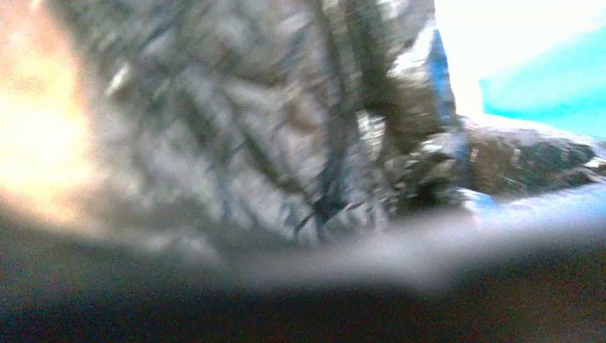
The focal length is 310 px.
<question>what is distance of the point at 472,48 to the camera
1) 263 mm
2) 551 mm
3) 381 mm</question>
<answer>2)</answer>
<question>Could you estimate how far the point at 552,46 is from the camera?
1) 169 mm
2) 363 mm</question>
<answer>2)</answer>
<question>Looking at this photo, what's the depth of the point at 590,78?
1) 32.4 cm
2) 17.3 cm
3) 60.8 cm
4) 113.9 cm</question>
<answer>1)</answer>
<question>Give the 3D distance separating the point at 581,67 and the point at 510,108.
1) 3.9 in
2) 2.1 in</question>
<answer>1)</answer>
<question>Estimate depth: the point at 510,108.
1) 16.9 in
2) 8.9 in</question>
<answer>1)</answer>
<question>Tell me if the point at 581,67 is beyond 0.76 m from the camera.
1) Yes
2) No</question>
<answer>2)</answer>
